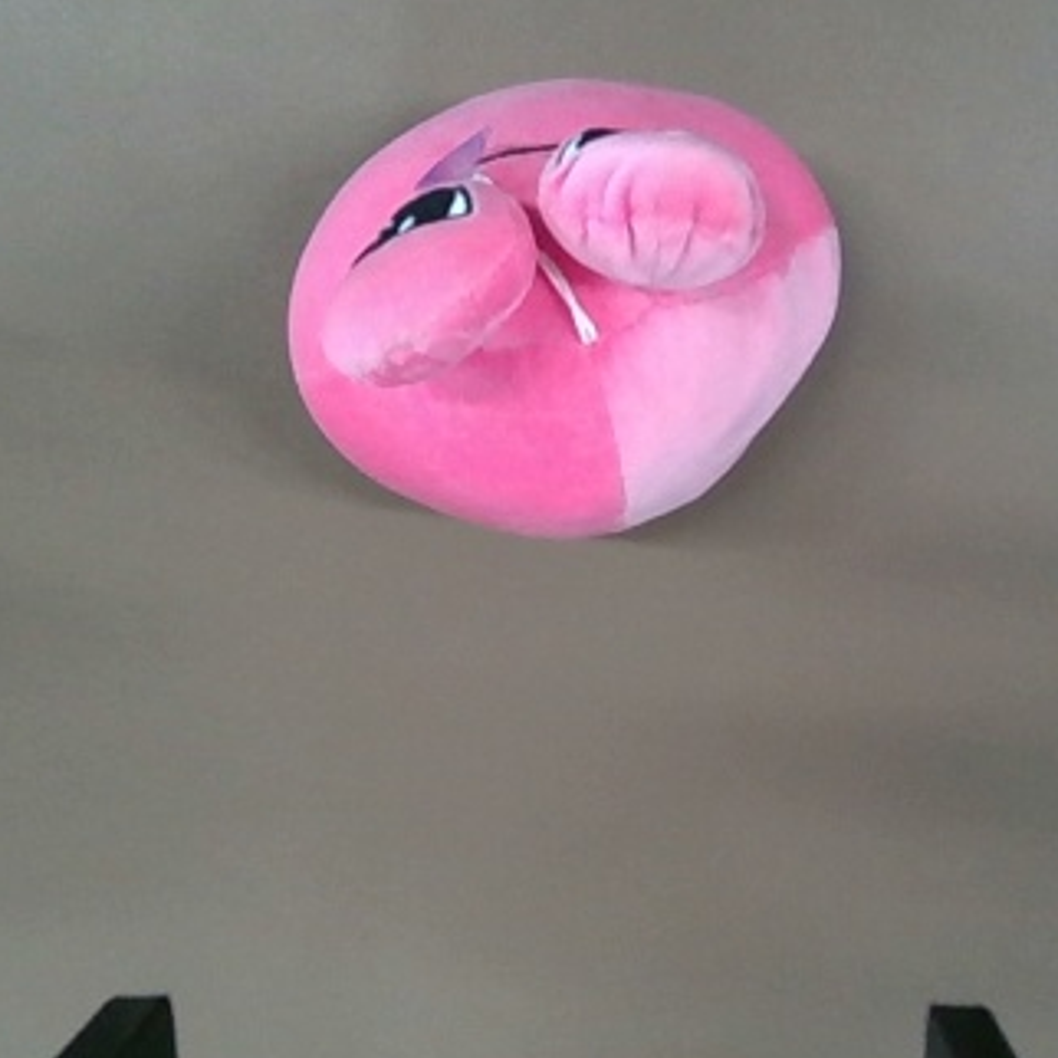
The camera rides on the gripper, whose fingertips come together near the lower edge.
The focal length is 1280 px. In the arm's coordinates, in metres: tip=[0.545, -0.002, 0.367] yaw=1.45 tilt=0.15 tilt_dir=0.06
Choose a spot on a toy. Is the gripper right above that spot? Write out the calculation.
Toy: at (563, 297)
Where the gripper would land: (588, 487)
Gap right in the image ≈ -0.003 m
Gap up in the image ≈ 0.083 m
Image right, in the arm's axes = (cos(yaw), sin(yaw)) = (cos(1.45), sin(1.45)) = (0.121, 0.993)
Image up, in the arm's axes = (-sin(yaw), cos(yaw)) = (-0.993, 0.121)
Move = gap right * image right + gap up * image up = -0.003 * (0.121, 0.993) + 0.083 * (-0.993, 0.121) = (-0.083, 0.007) m
New position = tip + move = (0.545, -0.002) + (-0.083, 0.007) = (0.462, 0.005) m
Length of the move = sqrt((-0.083)^2 + 0.007^2) = 0.083 m
Lined up (within 0.02 m)? 0.083 >= 0.02, so no
